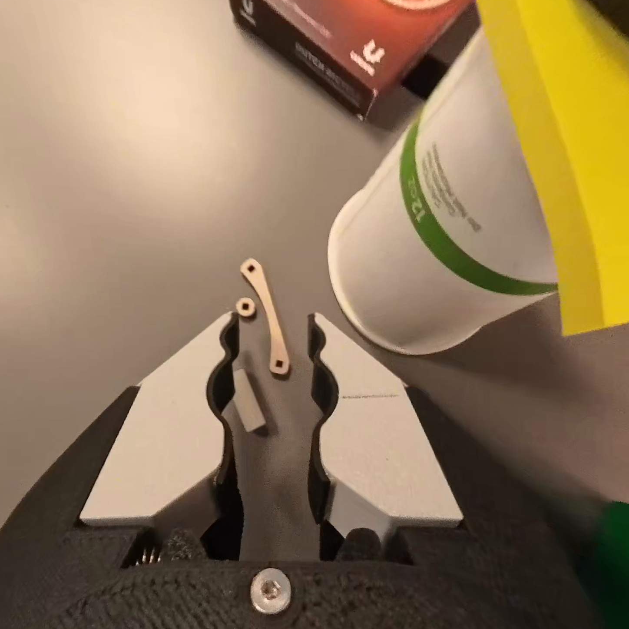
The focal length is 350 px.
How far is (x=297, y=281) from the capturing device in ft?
0.57

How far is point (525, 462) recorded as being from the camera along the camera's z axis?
170mm

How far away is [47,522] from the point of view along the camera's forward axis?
0.05 m

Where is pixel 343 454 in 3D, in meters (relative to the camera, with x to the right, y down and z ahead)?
(0.006, 0.031, 0.074)

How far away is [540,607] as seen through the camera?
5.2 centimetres

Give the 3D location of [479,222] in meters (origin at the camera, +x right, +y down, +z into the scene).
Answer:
(0.038, -0.020, 0.090)

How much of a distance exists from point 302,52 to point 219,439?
0.19m

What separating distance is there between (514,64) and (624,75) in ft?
0.05

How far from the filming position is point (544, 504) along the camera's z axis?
0.547 ft

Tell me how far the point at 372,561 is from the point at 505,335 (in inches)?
6.06

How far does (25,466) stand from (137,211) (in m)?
0.13

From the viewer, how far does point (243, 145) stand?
7.25 inches

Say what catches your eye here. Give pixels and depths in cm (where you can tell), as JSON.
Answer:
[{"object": "dark red model box", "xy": [349, 12], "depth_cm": 18.4}, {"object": "small wooden ring", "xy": [244, 305]}, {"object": "green band", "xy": [439, 238]}, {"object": "short wooden block", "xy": [249, 403], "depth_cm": 15.3}, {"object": "curved wooden strip", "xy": [272, 320], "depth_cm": 16.3}]

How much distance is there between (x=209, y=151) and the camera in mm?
181

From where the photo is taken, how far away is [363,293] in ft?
0.50
